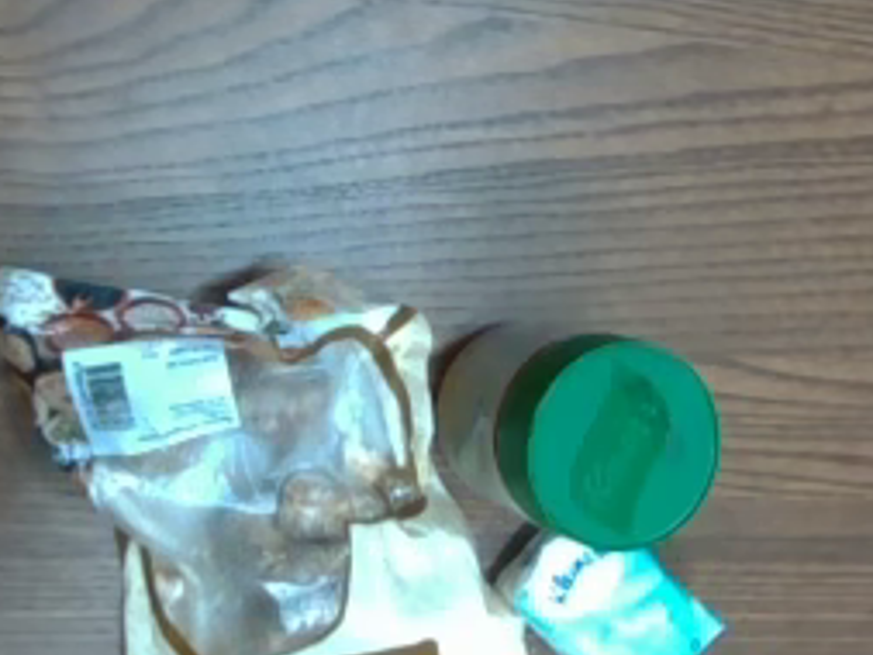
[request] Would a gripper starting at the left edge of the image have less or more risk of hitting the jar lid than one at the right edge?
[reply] less
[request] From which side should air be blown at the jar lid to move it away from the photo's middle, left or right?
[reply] left
